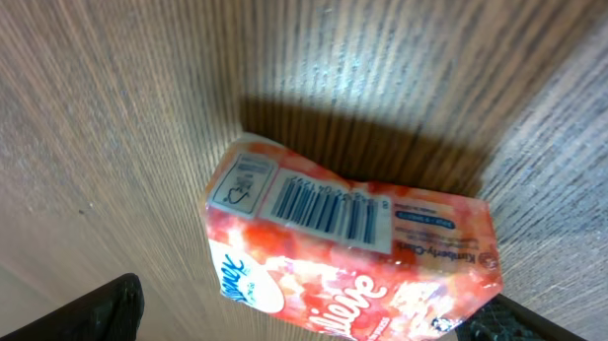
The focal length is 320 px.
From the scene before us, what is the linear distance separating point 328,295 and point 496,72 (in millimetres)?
62

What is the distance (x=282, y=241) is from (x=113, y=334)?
5.1 cm

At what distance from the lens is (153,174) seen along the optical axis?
0.132 meters

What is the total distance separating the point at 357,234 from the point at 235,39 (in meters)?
0.054

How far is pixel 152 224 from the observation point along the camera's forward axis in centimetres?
16.7

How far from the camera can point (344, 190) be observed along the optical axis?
0.081 meters

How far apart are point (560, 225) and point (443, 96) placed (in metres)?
0.052

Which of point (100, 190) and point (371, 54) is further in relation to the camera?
point (100, 190)

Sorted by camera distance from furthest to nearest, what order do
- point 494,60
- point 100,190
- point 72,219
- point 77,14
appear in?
1. point 72,219
2. point 100,190
3. point 77,14
4. point 494,60

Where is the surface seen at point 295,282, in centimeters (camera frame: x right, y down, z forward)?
(-0.2, 2.8, 7.9)

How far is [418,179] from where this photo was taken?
90 mm

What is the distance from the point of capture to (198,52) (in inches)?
3.24

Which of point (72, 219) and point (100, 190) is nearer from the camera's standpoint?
point (100, 190)

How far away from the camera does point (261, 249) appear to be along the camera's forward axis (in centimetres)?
7.6

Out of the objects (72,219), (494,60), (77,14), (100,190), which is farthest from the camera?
(72,219)

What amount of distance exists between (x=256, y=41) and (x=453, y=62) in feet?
0.144

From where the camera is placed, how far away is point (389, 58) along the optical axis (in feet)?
0.226

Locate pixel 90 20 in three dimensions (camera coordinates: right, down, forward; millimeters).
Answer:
(-58, -41, 85)

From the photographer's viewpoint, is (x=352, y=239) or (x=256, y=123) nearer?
(x=352, y=239)

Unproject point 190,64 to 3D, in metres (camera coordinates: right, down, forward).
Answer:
(-0.031, -0.029, 0.086)

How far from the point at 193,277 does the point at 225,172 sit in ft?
0.493

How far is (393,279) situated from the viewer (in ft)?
0.233

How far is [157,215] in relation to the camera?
0.157 m
